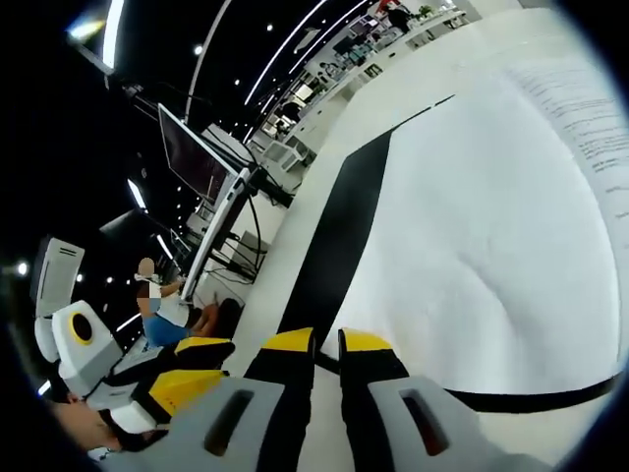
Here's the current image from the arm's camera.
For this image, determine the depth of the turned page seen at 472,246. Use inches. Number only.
3.8

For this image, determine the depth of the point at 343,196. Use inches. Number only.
11.0

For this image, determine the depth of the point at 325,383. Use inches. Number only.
5.2

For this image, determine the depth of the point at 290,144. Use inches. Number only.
112.9

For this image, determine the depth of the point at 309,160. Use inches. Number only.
118.6

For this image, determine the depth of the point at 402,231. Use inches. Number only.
6.1

